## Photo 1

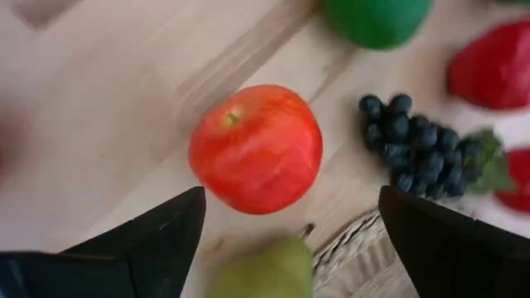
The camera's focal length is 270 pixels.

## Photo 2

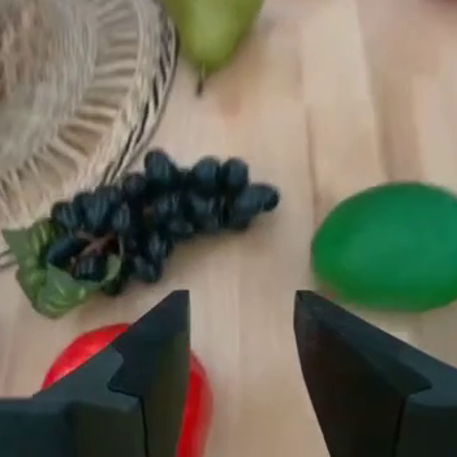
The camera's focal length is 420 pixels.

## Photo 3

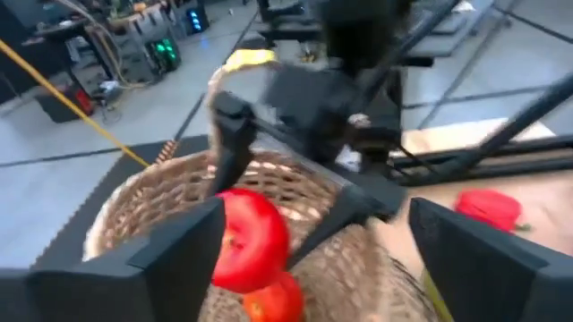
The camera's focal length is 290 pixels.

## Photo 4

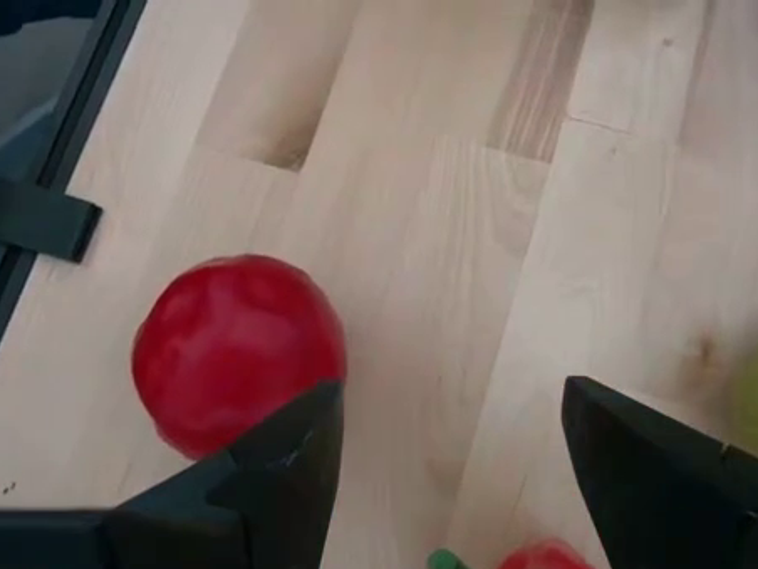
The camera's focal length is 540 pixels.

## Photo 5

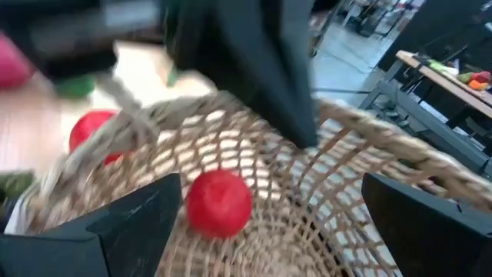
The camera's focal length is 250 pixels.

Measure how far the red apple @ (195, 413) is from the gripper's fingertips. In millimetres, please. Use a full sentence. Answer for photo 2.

The gap from the gripper tips to the red apple @ (195, 413) is around 87 mm.

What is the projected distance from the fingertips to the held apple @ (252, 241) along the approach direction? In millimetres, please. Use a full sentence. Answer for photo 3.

Along the gripper's pointing direction, the held apple @ (252, 241) lies ahead of the fingertips by 71 mm.

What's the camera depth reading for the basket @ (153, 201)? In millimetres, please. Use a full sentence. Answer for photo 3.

The basket @ (153, 201) has a depth from the camera of 334 mm.

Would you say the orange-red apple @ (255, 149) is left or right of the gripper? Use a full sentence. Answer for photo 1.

The orange-red apple @ (255, 149) lies to the gripper's left.

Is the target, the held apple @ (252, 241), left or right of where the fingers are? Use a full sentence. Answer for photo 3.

Relative to the end effector, the held apple @ (252, 241) falls on the left.

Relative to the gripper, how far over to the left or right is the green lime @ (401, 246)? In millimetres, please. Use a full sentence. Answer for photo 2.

The lateral shift required before the jaws line up with the green lime @ (401, 246) is 80 mm to the right.

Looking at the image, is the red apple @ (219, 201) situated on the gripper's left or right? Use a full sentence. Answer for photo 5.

To reach the red apple @ (219, 201), the hand has to go left.

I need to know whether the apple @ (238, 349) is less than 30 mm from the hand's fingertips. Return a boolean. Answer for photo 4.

false

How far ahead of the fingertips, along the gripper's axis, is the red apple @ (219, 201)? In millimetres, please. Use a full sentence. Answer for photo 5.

The gripper's remaining advance to be level with the red apple @ (219, 201) is 130 mm.

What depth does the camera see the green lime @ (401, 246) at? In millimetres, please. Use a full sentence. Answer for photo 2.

Relative to the camera, the green lime @ (401, 246) sits at a depth of 190 mm.

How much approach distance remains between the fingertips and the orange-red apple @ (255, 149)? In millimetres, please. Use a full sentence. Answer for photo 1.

Depth-wise, along the approach, the orange-red apple @ (255, 149) lies in front of the fingers by 21 mm.

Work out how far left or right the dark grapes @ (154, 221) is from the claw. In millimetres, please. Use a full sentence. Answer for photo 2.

I need to move sideways to line up with the dark grapes @ (154, 221), and the move is 38 mm to the left.

